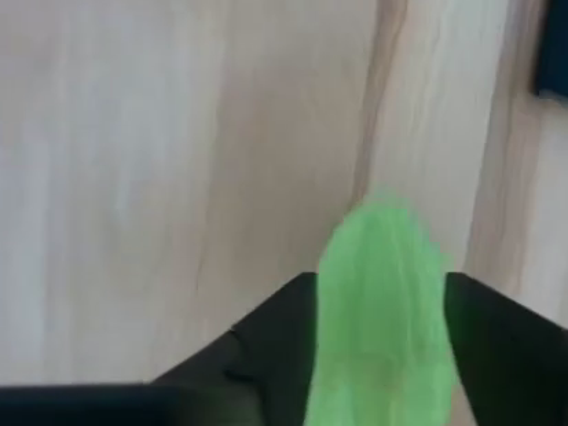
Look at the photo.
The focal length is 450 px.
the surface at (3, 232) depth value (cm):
14.6
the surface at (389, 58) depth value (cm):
14.8
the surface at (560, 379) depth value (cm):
5.6
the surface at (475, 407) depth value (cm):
8.4
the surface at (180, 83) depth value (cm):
14.3
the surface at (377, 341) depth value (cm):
12.7
